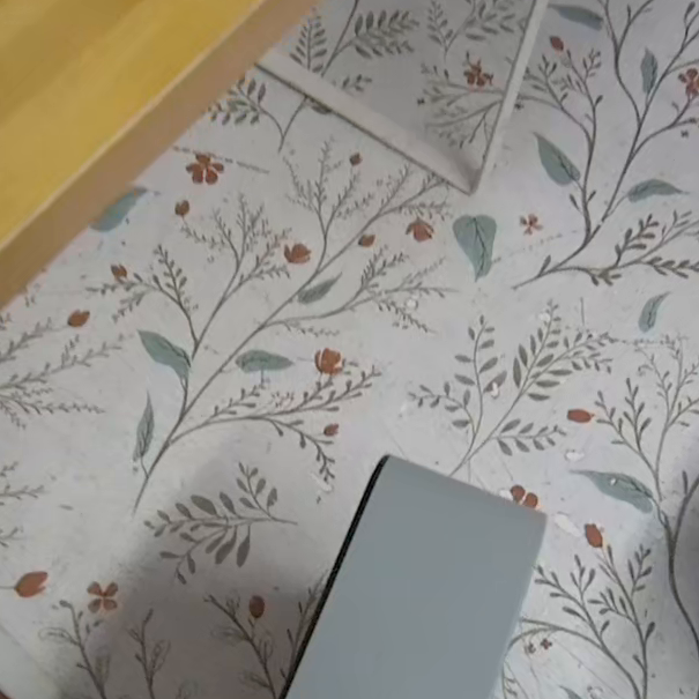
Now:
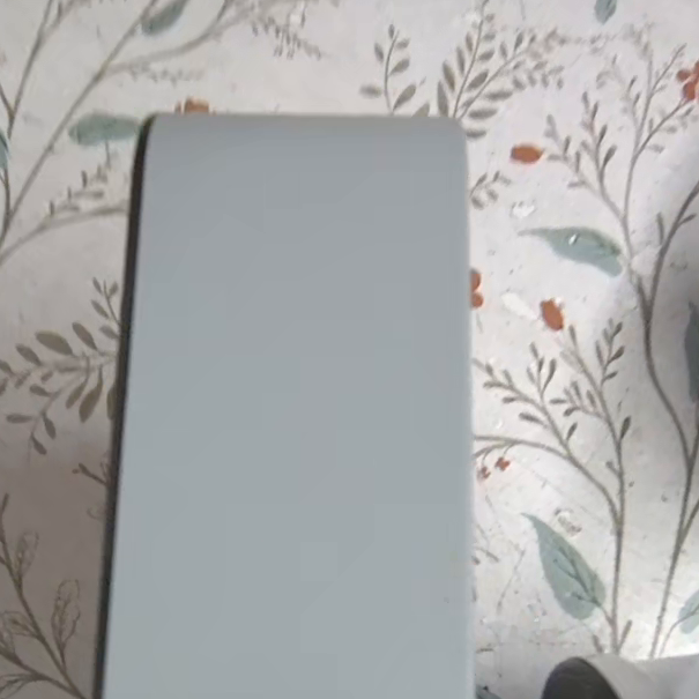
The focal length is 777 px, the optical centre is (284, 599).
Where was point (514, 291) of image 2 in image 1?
[564, 514]
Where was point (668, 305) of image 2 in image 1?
[689, 540]
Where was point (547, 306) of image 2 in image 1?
[589, 528]
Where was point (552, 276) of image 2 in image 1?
[595, 507]
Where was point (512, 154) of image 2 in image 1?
[568, 414]
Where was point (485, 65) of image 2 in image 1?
[551, 350]
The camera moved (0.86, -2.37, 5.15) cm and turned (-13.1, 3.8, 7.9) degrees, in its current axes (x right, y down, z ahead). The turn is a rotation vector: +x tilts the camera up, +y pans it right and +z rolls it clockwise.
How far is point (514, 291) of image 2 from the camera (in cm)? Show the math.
Match in image 1: (564, 514)
Lens distortion: small, but non-square pixels can throw off triangulation
Depth ≈ 22.8 cm
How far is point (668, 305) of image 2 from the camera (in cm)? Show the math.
Match in image 1: (689, 540)
Lens distortion: small, but non-square pixels can throw off triangulation
Depth ≈ 22.9 cm
